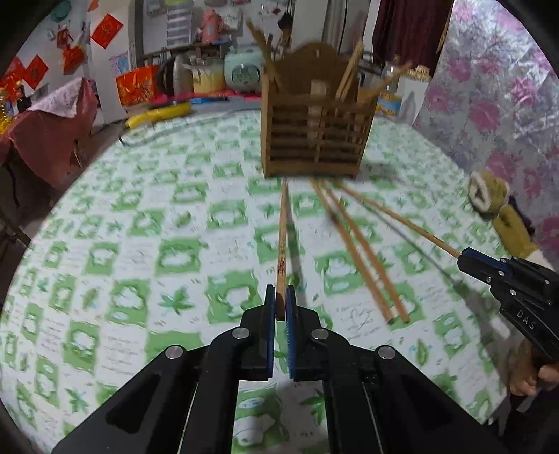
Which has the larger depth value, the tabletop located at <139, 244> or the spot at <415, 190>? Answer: The spot at <415, 190>
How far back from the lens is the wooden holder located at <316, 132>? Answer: 9.8 inches
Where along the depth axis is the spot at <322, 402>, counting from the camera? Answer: 4.2 inches
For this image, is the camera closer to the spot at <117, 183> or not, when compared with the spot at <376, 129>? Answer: Yes
